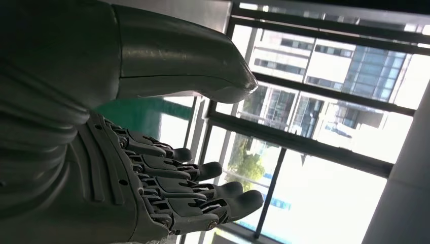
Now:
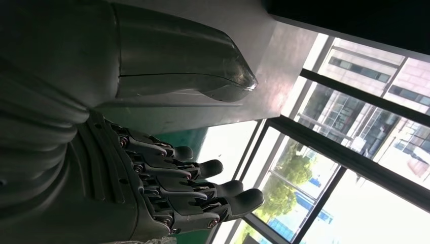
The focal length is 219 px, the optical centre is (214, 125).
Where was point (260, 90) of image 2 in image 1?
hidden
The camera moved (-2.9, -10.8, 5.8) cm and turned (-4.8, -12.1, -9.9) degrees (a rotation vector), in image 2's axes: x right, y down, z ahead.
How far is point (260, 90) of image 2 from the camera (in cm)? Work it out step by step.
Match in image 1: hidden, so can't triangulate
Estimated depth ≈ 47.8 cm
